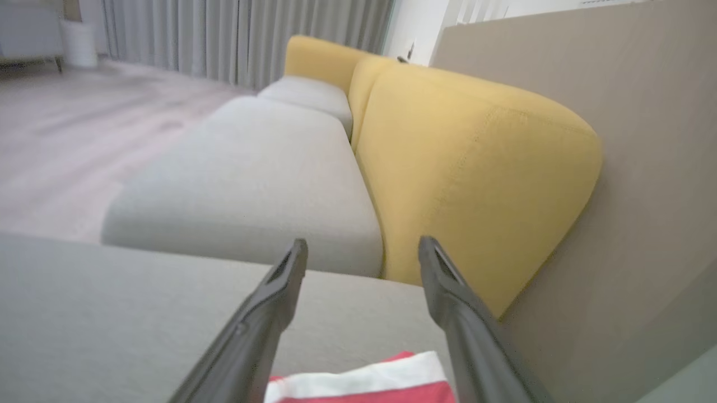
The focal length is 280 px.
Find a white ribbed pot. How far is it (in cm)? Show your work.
Pixel: (78, 34)
Endpoints: (77, 22), (81, 67)
Span in pixels = √((81 − 77)² + (67 − 22)²) = 45 px
Physical span ≈ 35.5 cm
Distance = focal length × physical span / span in pixels = 280 × 35.5 / 45 = 220.9 cm
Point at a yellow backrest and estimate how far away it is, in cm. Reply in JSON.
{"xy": [479, 158], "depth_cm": 44.7}
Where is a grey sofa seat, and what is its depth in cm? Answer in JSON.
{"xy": [255, 185], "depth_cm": 60.4}
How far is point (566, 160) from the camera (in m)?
0.447
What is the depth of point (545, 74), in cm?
69.5
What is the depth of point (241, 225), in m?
0.528
